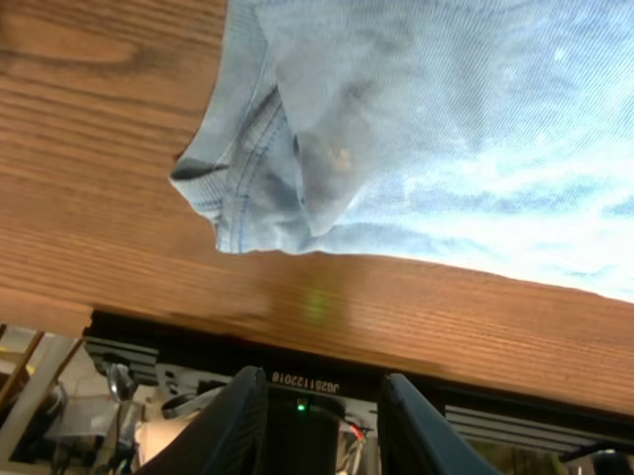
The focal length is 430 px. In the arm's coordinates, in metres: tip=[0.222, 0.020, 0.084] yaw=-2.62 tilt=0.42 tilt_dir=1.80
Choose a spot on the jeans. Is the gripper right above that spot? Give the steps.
Jeans: at (501, 137)
Where the gripper would land: (353, 164)
Gap right in the picture ≈ 0.046 m
Gap up in the picture ≈ 0.014 m
Picture right, in the arm's axes = (cos(yaw), sin(yaw)) = (cos(-2.62), sin(-2.62)) = (-0.867, -0.498)
Picture up, in the arm's axes = (-sin(yaw), cos(yaw)) = (0.498, -0.867)
Move = gap right · picture right + gap up · picture up = 0.046 · (-0.867, -0.498) + 0.014 · (0.498, -0.867) = (-0.033, -0.035) m
Target = tip + move = (0.222, 0.020) + (-0.033, -0.035) = (0.189, -0.015) m
Length of the move = √((-0.033)² + (-0.035)²) = 0.048 m
Lined up (within 0.02 m)? 0.048 ≥ 0.02, so no
